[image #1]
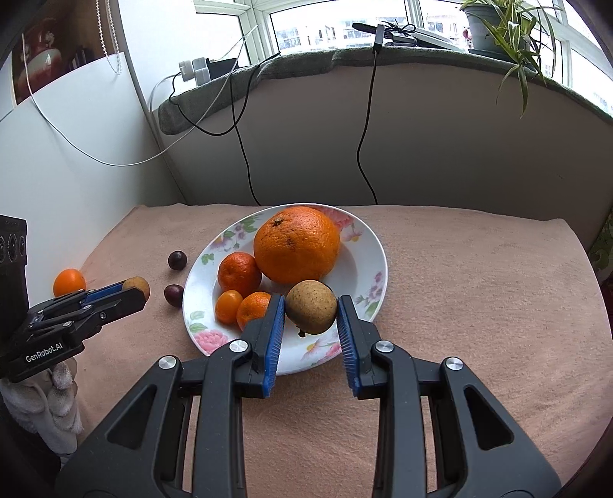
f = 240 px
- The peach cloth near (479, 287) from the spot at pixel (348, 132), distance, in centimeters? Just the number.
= 29.5
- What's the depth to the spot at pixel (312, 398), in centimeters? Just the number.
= 13.7
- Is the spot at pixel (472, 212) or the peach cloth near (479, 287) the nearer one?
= peach cloth near (479, 287)
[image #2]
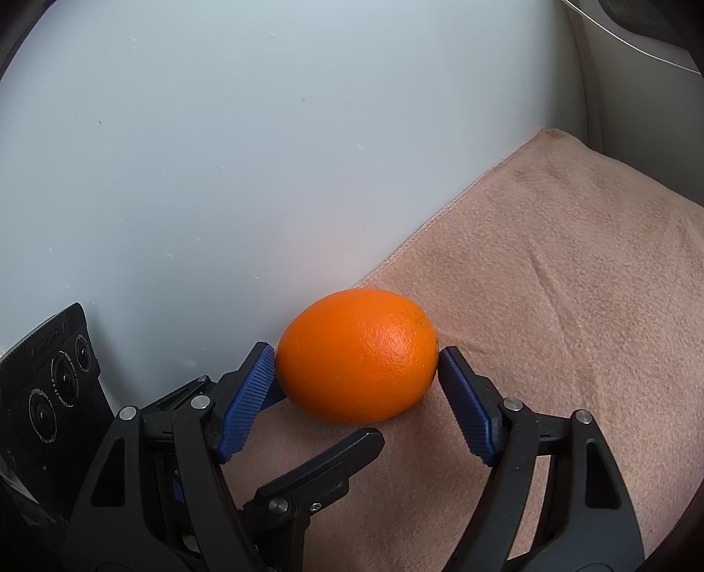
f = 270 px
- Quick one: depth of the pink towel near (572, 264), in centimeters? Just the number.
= 10.5
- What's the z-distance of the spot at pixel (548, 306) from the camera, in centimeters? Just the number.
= 10.3
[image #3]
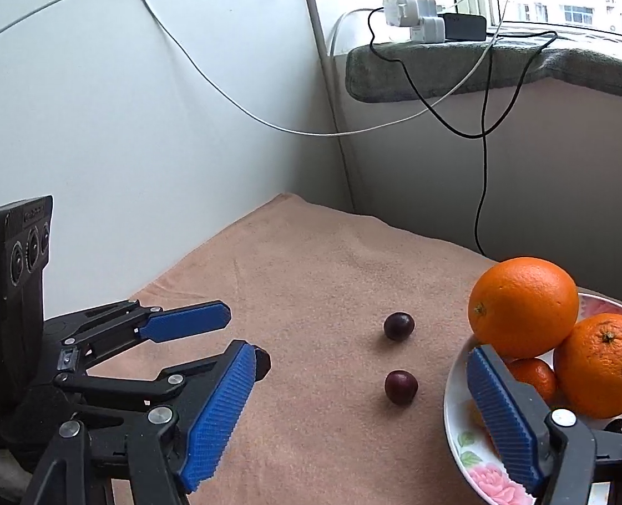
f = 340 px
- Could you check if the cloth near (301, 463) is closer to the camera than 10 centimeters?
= no
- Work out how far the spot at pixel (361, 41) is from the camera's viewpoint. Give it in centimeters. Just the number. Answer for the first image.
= 78.4
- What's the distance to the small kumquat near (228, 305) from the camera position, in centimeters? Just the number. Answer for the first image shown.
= 17.6
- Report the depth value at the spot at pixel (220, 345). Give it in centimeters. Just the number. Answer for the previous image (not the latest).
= 13.7
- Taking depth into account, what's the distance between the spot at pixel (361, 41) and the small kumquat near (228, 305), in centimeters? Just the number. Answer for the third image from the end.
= 119.9
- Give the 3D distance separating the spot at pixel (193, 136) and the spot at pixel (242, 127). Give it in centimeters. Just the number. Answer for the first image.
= 13.9
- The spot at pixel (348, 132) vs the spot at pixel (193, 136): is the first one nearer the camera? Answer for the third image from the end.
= yes
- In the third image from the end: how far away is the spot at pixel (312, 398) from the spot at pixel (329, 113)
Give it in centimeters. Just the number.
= 36.9
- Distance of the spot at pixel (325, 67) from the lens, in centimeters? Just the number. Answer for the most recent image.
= 50.0
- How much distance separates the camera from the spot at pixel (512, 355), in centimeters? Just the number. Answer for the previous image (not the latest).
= 10.1
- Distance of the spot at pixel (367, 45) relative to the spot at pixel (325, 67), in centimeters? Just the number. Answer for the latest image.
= 8.8
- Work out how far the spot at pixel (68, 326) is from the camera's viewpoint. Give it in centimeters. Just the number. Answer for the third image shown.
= 17.1
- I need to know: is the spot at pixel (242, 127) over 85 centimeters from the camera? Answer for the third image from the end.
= no
